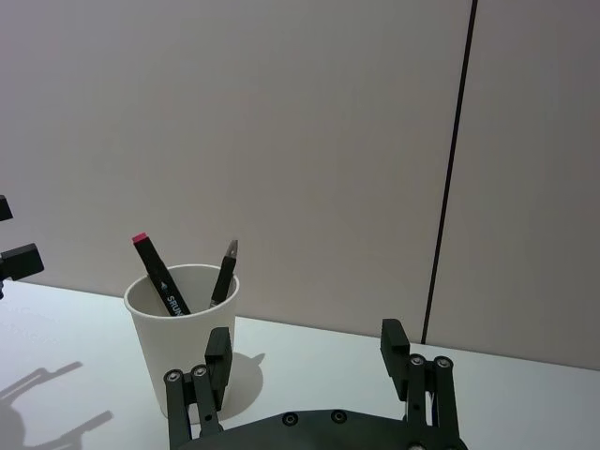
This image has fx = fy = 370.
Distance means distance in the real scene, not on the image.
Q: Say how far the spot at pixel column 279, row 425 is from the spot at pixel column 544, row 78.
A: 33.9 centimetres.
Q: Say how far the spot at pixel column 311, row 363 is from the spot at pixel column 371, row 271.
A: 11.7 centimetres.
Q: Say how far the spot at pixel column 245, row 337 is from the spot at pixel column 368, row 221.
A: 19.7 centimetres.
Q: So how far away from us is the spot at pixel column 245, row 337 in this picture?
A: 43.1 centimetres.
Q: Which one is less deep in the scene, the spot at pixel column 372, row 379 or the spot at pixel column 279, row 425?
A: The spot at pixel column 279, row 425.
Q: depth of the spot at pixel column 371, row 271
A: 40.4 centimetres.
